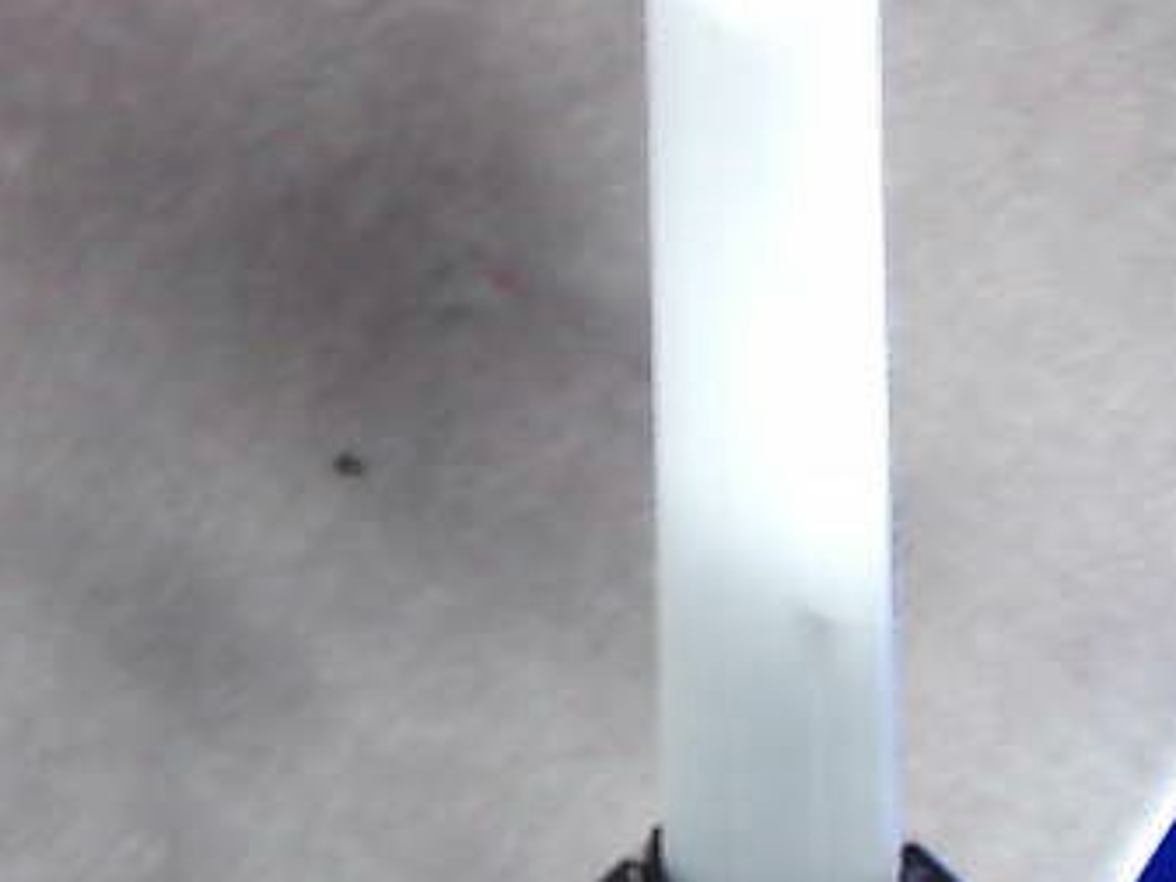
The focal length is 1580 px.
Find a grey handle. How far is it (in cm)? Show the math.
Position in the image: (771, 439)
Edge pixels: (655, 578), (889, 575)
Span in the image = sqrt((889 - 655)^2 + (578 - 575)^2) = 234 px
Physical span: about 1.7 cm
Distance = focal length * physical span / span in the image = 1580 * 1.7 / 234 = 11.5 cm
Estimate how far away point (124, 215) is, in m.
0.29
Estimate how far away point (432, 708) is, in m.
0.28
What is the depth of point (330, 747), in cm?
28.0
